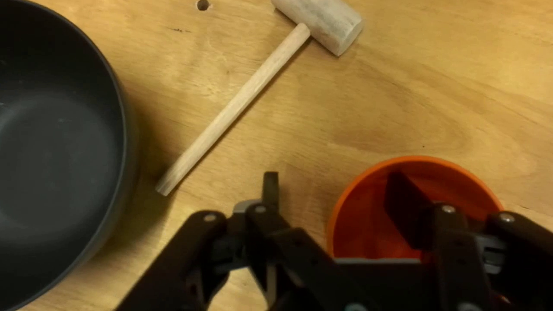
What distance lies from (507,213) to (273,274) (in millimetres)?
89

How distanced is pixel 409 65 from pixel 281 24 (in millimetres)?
99

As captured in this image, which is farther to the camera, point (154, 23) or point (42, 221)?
point (154, 23)

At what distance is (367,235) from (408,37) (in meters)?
0.147

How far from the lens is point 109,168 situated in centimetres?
22.4

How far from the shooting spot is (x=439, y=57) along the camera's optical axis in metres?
0.231

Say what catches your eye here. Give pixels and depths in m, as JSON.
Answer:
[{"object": "black bowl", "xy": [56, 172], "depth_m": 0.224}, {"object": "wooden mallet", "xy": [242, 103], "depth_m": 0.219}]

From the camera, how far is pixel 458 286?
0.075 metres

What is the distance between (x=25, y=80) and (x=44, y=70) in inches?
0.67

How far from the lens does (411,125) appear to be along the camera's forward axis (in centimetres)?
22.6

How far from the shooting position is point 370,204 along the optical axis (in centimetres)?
20.2

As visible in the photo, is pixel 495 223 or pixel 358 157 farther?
pixel 358 157

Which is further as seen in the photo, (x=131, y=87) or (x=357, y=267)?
(x=131, y=87)

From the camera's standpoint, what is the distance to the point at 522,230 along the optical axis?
10.7 centimetres

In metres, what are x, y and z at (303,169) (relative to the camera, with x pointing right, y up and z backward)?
(0.018, -0.009, -0.224)

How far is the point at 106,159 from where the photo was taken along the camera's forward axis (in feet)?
0.738

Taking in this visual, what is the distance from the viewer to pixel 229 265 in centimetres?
11.6

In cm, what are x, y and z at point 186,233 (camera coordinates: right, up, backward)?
(-3.0, -2.6, -10.6)
